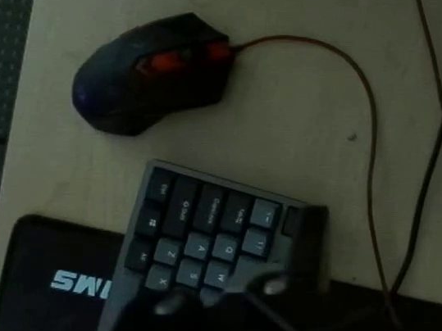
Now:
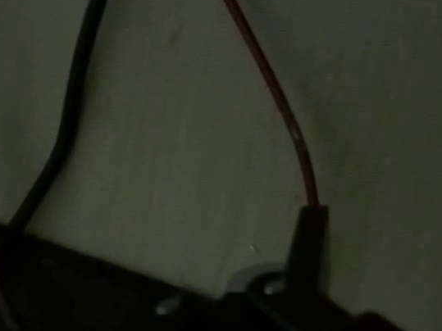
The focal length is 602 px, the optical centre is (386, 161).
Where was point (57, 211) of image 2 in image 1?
[409, 282]
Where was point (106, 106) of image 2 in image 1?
[429, 230]
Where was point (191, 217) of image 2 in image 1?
out of view
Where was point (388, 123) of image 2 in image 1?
out of view
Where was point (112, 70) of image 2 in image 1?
[431, 214]
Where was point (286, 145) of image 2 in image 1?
out of view
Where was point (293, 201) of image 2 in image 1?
out of view
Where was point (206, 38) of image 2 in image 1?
out of view
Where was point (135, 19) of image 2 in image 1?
[439, 191]
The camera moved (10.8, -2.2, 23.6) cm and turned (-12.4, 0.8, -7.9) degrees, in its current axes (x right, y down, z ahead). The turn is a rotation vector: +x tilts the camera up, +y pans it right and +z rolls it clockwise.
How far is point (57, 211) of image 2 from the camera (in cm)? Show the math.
Match in image 1: (409, 282)
Lens distortion: small
Without the rotation = (409, 282) rotated by (12.4, -0.8, 7.9) degrees = (393, 152)
Parallax in x = 393 - 57 = 336 px
Pixels from centre = 393 - 386 = 7 px
Depth = (focal length * move right - pixels from centre * move ahead) / parallax = (602 * 10.8 - 7 * 23.6) / 336 = (6501.6 - 165.2) / 336 = 6336.4 / 336 = 18.9 cm
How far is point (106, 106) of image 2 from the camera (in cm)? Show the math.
Match in image 1: (429, 230)
Lens distortion: small
Without the rotation = (429, 230) rotated by (12.4, -0.8, 7.9) degrees = (420, 104)
Parallax in x = 420 - 106 = 314 px
Pixels from centre = 420 - 386 = 34 px
Depth = (focal length * move right - pixels from centre * move ahead) / parallax = (602 * 10.8 - 34 * 23.6) / 314 = (6501.6 - 802.4) / 314 = 5699.2 / 314 = 18.2 cm
